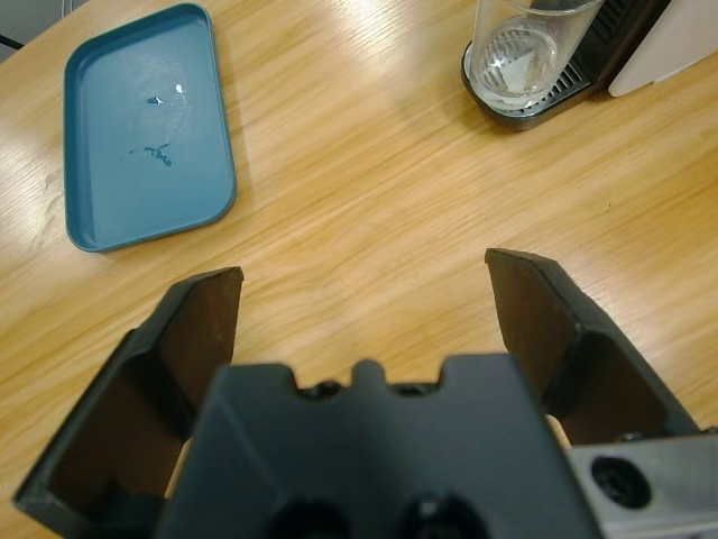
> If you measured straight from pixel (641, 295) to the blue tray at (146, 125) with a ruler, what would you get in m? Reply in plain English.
~0.456 metres
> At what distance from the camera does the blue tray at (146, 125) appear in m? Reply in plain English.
The camera is 0.322 metres from the blue tray at (146, 125).
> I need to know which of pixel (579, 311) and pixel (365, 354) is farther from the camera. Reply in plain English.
Pixel (365, 354), I'd say.
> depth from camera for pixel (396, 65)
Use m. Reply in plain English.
Estimated at 0.298 metres.
